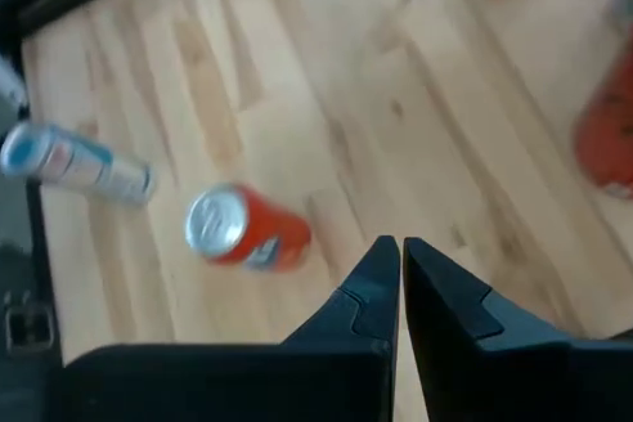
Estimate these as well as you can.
Please say whether the silver can at (49, 153) is too wide for gripper fingers that open to 3 centimetres. -> Yes.
To put the silver lid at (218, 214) where the silver can at (49, 153) is, should it go right or left in the photo? -> left
In the frame, which way do you look from the red can at (243, 230) to find the silver can at (49, 153): down or up? -> up
